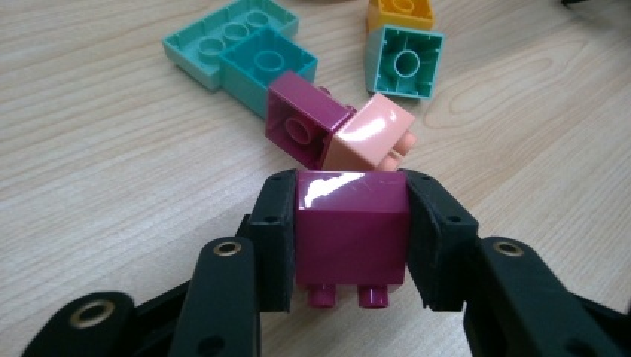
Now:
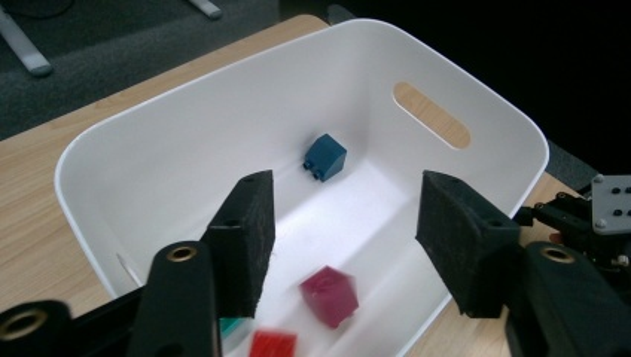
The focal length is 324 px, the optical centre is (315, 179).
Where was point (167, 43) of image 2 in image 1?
out of view
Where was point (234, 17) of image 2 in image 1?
out of view
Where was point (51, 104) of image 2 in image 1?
out of view
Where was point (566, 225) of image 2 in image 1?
out of view
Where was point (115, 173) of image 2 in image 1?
out of view
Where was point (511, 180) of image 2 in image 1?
out of view
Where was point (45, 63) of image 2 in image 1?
out of view
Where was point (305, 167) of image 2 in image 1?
out of view
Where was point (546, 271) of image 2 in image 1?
on the gripper
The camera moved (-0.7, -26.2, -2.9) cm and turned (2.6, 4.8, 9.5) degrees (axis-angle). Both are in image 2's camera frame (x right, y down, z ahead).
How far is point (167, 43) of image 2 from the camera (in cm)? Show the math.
Same point in image 1: out of view, so can't triangulate
Estimated depth ≈ 142.2 cm
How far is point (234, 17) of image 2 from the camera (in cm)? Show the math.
Same point in image 1: out of view, so can't triangulate
Estimated depth ≈ 160.5 cm
